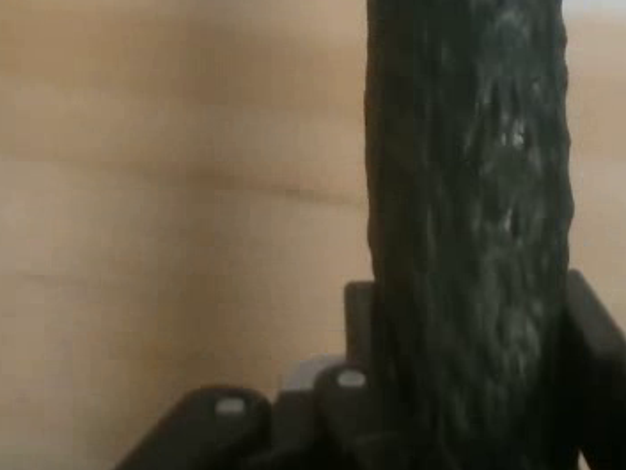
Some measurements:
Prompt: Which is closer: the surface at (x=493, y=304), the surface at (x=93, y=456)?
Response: The surface at (x=493, y=304).

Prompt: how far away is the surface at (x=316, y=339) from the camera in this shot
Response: ~27.6 centimetres.

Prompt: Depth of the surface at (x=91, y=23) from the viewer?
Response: ~28.8 centimetres.

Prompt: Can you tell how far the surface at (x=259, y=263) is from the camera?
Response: ~27.9 centimetres.

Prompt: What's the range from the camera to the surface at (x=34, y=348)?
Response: ~26.5 centimetres.

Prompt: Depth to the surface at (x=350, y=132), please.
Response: ~29.5 centimetres.

